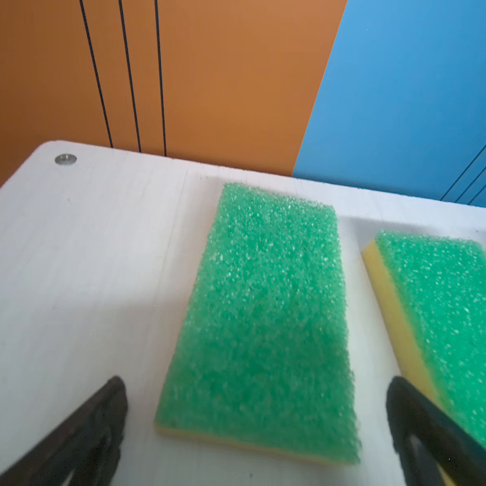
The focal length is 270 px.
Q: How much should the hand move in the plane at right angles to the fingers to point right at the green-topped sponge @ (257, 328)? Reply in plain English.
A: 0.1 centimeters right and 1.0 centimeters up to line up with the green-topped sponge @ (257, 328).
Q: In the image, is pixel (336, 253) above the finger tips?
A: Yes.
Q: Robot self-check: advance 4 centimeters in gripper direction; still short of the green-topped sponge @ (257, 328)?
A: No
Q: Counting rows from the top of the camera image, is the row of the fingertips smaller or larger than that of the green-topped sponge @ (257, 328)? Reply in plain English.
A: The row number is larger for the fingertips.
